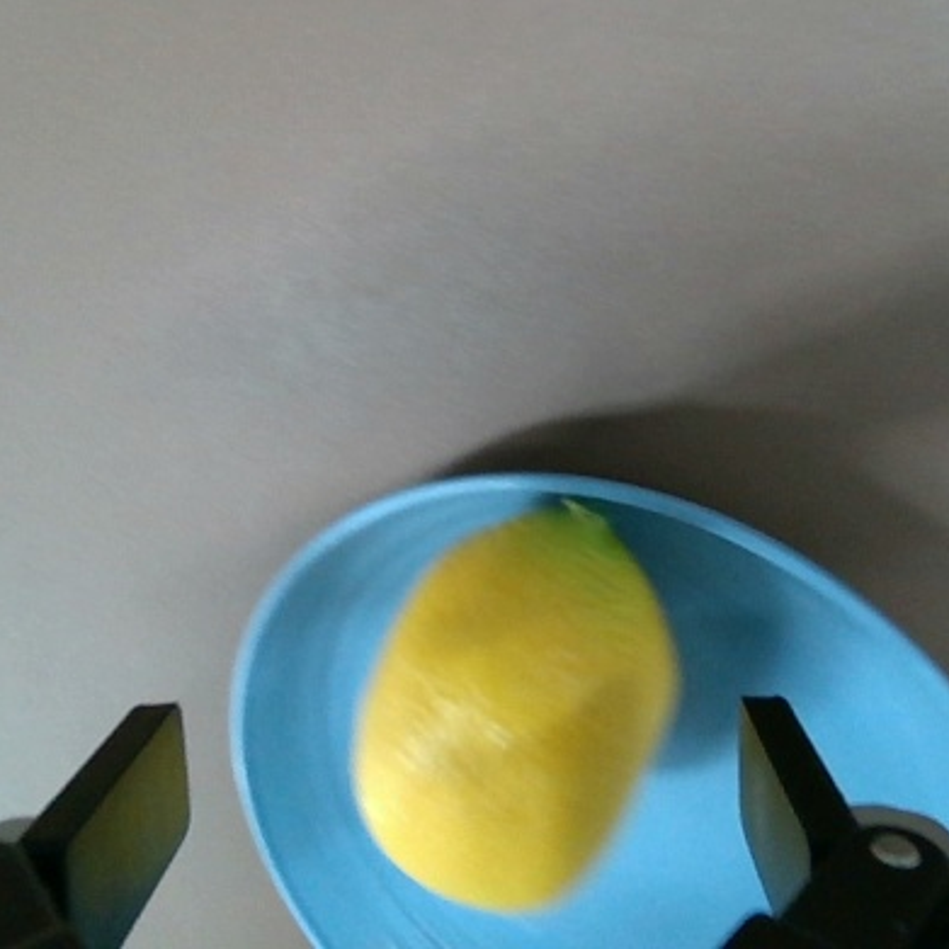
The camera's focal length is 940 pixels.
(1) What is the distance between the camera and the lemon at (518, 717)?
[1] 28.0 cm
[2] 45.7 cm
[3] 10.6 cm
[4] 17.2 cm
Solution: 4
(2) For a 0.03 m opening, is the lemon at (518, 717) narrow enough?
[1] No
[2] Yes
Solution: 1
